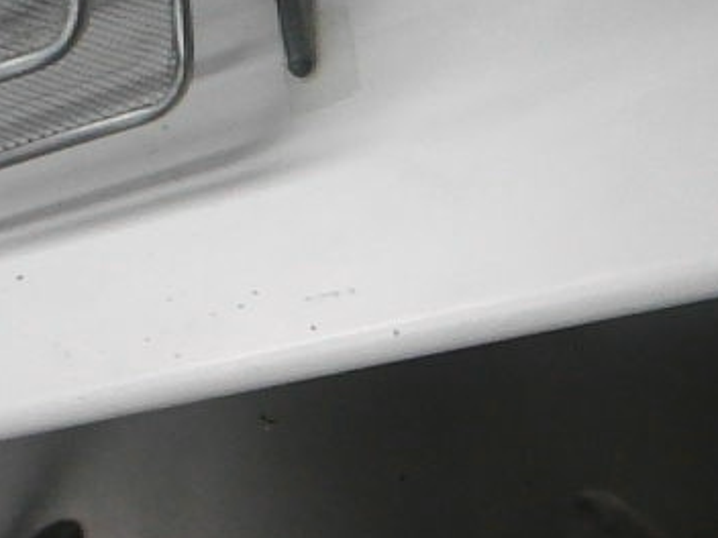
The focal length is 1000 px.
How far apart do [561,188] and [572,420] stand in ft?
2.571

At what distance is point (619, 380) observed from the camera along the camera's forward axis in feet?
3.530

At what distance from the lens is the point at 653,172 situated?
0.333 meters

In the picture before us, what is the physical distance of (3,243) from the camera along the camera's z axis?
0.435 m

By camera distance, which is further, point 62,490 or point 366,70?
point 62,490

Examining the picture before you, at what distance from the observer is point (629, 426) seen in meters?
1.058

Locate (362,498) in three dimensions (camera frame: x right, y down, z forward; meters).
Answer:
(0.004, 0.269, 1.169)

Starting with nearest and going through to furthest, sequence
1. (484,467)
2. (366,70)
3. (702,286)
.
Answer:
1. (702,286)
2. (366,70)
3. (484,467)

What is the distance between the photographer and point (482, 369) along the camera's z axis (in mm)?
1145

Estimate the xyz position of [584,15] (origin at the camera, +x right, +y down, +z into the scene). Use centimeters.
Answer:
(7.8, -8.8, 35.8)

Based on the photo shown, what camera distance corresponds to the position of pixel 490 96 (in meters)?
0.364

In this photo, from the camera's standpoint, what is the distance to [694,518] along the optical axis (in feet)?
3.311

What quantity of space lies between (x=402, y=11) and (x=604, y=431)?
0.772m

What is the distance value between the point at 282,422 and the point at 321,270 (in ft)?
2.927

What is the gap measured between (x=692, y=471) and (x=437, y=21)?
2.524 ft

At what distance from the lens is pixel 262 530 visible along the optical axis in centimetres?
121.2

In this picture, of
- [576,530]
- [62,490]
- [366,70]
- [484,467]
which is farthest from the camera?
[62,490]

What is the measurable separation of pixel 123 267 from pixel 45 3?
0.132 meters

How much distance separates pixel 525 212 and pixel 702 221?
0.056 m

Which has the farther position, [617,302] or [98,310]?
[98,310]

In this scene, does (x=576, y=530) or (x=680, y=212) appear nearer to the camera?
(x=576, y=530)

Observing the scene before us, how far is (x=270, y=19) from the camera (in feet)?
1.348

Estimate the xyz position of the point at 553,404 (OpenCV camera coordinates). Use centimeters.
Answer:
(21.2, 14.8, 109.9)
